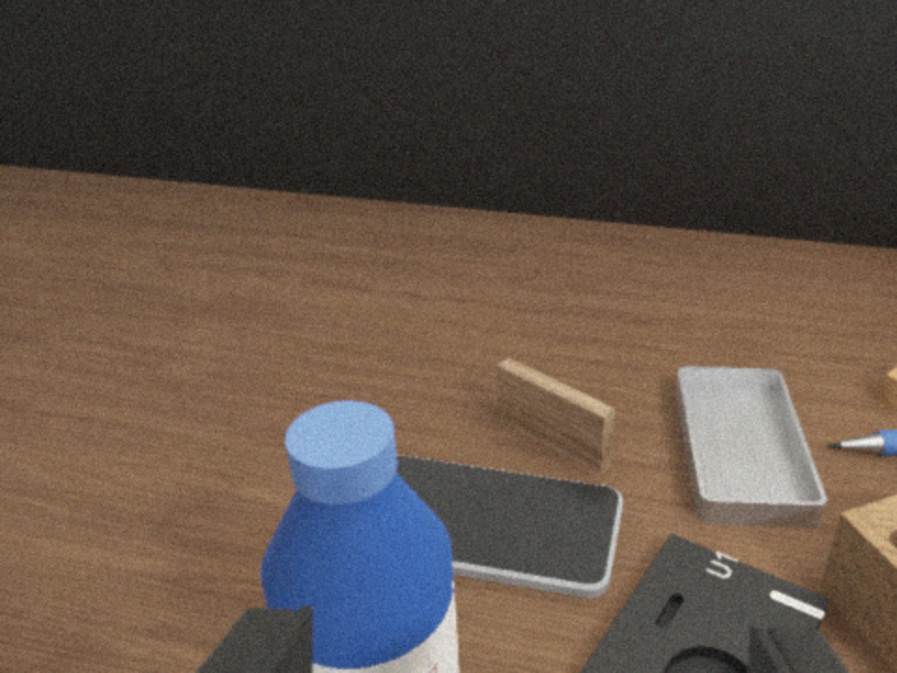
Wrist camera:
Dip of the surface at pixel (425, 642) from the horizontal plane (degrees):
89
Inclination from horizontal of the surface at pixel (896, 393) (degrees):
90
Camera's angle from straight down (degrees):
58
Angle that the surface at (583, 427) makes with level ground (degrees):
90
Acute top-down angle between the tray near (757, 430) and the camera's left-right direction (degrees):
83
